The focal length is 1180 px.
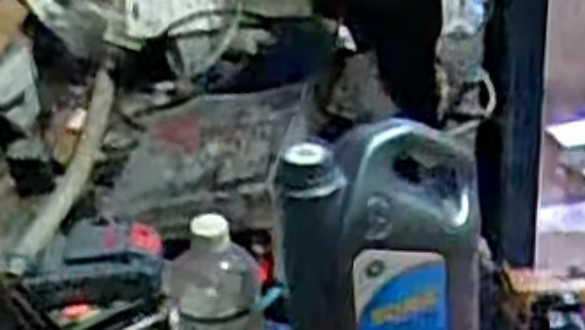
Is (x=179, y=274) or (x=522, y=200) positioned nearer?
(x=179, y=274)

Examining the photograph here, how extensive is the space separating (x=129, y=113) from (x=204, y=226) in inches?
11.01

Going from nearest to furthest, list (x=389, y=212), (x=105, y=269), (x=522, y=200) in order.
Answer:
1. (x=389, y=212)
2. (x=105, y=269)
3. (x=522, y=200)

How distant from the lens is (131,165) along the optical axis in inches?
41.26

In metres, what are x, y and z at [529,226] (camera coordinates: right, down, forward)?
(0.306, 0.080, 1.525)

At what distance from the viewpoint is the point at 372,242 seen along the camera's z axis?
0.846 meters

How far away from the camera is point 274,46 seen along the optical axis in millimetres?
1039

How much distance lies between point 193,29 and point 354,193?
0.323m

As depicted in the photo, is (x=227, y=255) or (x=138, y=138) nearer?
(x=227, y=255)

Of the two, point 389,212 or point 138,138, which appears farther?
point 138,138

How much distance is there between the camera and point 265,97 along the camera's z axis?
3.342ft

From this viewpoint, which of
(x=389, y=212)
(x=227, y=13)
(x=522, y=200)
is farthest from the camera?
(x=522, y=200)

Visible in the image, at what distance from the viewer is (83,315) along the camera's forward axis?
954 millimetres

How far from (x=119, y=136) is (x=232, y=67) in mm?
140

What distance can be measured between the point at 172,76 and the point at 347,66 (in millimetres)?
163

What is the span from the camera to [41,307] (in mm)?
956

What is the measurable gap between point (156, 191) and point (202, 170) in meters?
0.043

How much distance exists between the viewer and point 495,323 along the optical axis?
143.1cm

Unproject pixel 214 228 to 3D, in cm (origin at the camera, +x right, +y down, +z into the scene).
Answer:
(-5.7, 4.7, 86.1)

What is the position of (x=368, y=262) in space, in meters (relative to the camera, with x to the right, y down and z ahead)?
(0.054, 0.069, 0.830)

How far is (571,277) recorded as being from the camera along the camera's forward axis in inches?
59.73

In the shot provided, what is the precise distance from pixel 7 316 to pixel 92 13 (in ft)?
1.044

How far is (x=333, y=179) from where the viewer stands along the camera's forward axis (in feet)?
2.619
